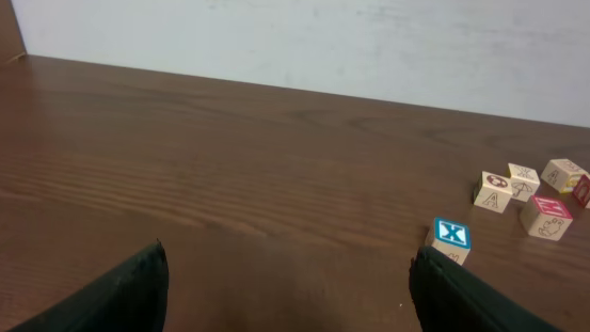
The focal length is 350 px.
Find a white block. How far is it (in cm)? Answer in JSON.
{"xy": [524, 177], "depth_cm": 38.5}
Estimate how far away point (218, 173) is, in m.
0.39
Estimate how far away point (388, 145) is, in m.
0.48
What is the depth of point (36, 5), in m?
0.59
